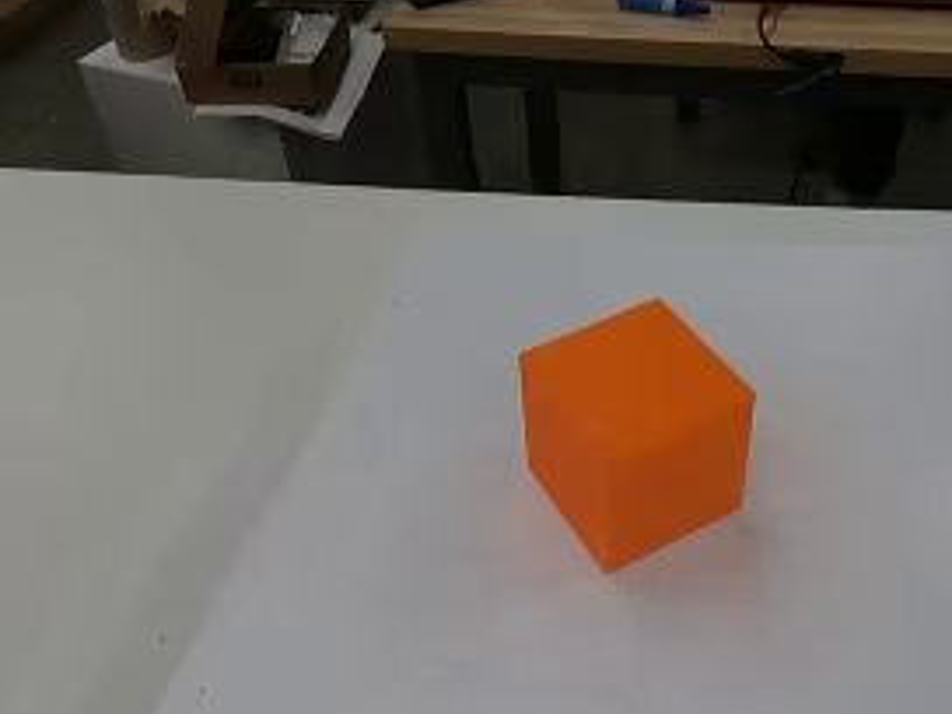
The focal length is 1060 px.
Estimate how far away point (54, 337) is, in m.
0.676
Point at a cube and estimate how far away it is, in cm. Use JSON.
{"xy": [635, 428], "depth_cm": 28.7}
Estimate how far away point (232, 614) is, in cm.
31.0
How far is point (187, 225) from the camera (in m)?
0.760
